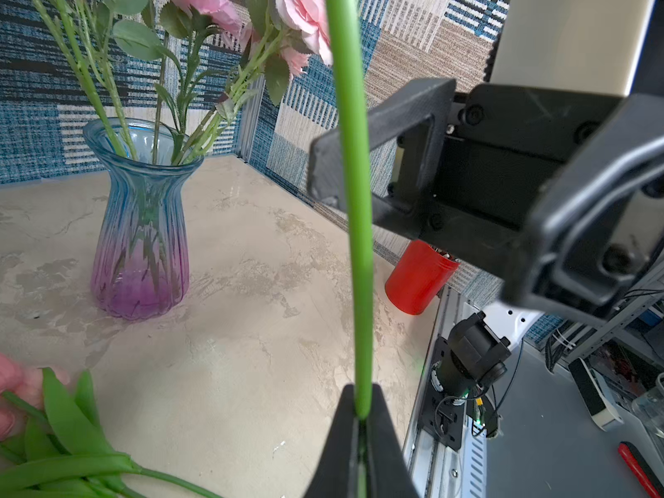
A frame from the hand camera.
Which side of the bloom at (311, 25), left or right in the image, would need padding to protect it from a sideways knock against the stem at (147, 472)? Left
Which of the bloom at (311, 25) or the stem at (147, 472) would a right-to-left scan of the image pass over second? The stem
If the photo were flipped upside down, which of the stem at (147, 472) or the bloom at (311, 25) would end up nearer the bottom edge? The bloom
